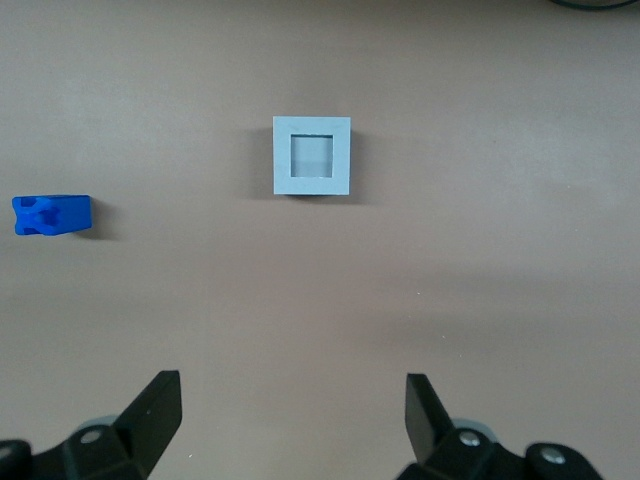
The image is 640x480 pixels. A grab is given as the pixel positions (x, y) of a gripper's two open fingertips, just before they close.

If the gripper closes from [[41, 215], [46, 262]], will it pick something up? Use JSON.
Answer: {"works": false, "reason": "finger_hits_object"}

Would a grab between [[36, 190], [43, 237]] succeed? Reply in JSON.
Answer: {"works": true}

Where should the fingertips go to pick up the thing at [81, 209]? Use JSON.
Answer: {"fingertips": [[40, 186], [53, 242]]}

